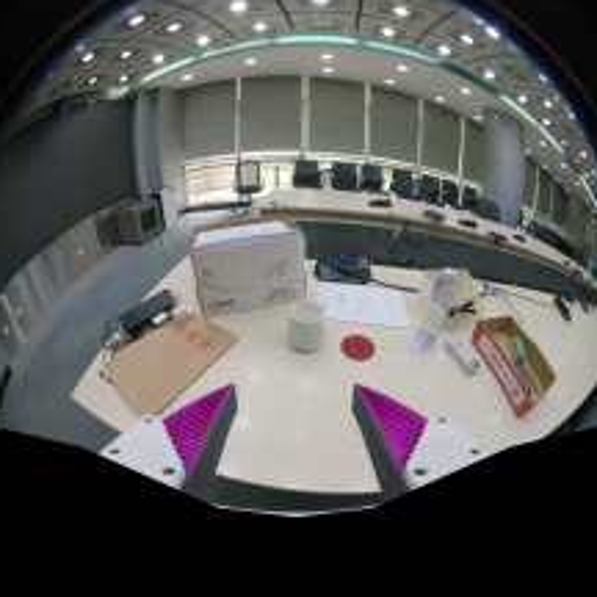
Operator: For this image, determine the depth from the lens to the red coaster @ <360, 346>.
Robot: I'd say 60.7 centimeters.
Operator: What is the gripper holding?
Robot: Nothing
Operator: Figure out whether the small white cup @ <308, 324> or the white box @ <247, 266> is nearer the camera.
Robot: Should be the small white cup.
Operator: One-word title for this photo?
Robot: Workspace
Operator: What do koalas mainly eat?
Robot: Eucalyptus leaves
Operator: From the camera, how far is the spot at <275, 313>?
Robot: I'd say 71.5 centimeters.
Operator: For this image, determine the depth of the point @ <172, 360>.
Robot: Roughly 54.2 centimeters.
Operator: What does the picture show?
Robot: An open gripper faces a cluttered table in a conference room, with various everyday items on it and rows of chairs behind.
